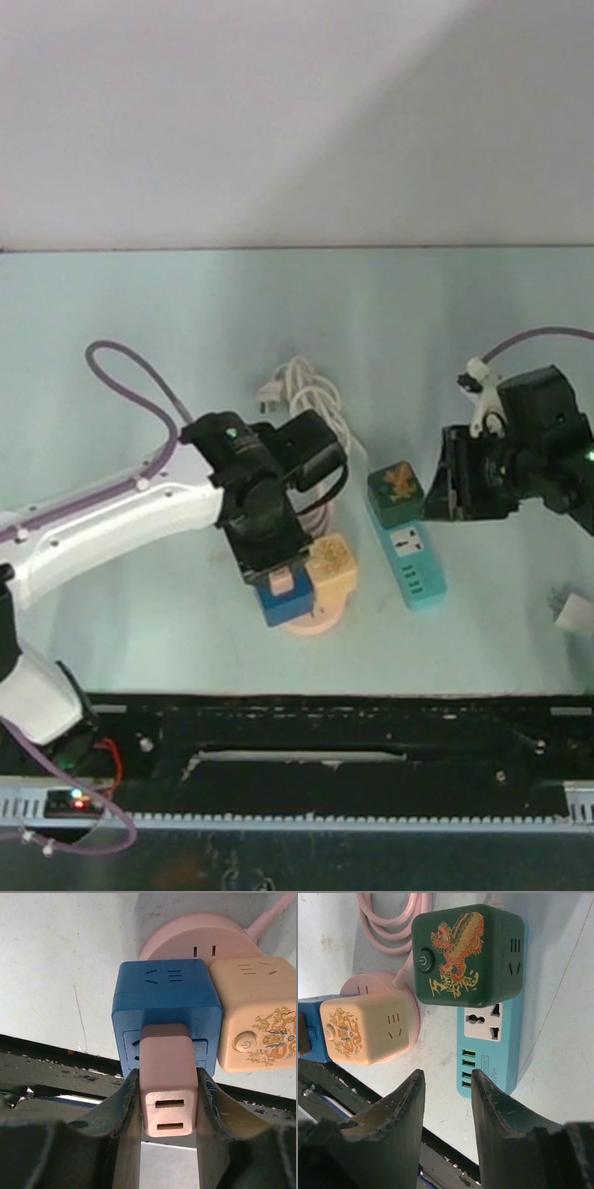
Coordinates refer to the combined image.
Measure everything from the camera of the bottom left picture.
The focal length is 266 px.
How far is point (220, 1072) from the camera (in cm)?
29.6
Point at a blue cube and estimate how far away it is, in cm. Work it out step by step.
Pixel: (165, 994)
Opposite edges: (112, 1018), (221, 1016)
Span in pixels = √((221 - 112)² + (1018 - 1016)²) = 109 px
Real span ≈ 5.5 cm
Distance = focal length · real span / span in pixels = 266 · 5.5 / 109 = 13.4 cm
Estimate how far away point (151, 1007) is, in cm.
13.2
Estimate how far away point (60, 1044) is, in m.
0.253
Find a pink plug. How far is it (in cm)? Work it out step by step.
Pixel: (166, 1050)
Opposite edges: (166, 1024), (171, 1136)
Span in pixels = √((171 - 166)² + (1136 - 1024)²) = 112 px
Real span ≈ 5.3 cm
Distance = focal length · real span / span in pixels = 266 · 5.3 / 112 = 12.6 cm
